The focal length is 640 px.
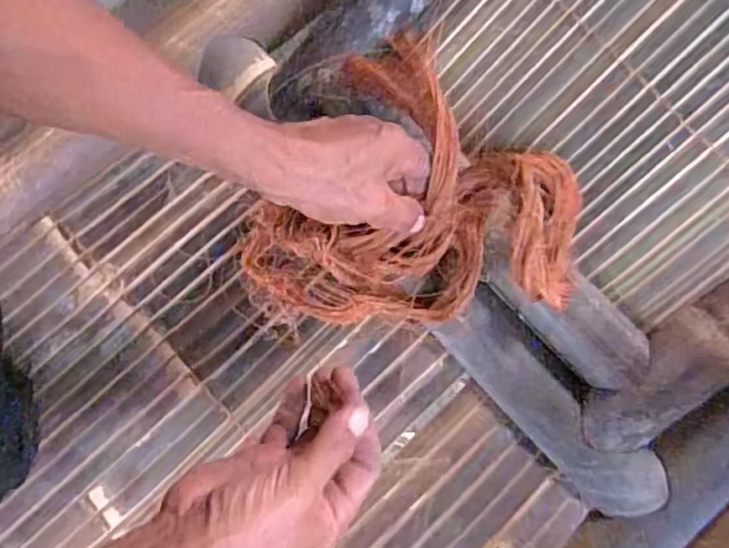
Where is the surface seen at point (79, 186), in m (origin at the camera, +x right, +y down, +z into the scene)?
(-0.231, -0.071, 0.509)

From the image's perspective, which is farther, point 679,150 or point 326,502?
point 679,150

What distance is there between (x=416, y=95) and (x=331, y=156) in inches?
4.83

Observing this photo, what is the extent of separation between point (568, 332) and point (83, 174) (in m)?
0.40

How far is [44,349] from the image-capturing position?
484mm

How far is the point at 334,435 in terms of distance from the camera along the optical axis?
1.195 ft

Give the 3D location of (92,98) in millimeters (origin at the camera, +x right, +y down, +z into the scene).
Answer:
(-145, -94, 337)

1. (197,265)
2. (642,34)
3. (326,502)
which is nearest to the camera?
(326,502)

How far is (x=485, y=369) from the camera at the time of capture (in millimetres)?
504

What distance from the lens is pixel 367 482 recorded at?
382mm

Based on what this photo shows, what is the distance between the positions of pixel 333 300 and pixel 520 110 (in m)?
0.20

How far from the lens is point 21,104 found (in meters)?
0.33

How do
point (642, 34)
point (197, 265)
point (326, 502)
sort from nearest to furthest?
point (326, 502)
point (642, 34)
point (197, 265)

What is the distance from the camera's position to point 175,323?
496 mm

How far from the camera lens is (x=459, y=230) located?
18.53 inches

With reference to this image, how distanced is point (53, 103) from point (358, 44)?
24.0cm

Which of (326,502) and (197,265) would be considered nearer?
(326,502)

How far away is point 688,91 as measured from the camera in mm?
456

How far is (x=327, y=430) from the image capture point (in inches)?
14.40

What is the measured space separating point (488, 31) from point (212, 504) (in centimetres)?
37.7

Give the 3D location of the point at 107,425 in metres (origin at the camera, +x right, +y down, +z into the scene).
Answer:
(-0.196, 0.115, 0.477)

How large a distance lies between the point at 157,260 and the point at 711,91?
0.41 m

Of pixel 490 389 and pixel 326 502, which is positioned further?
pixel 490 389
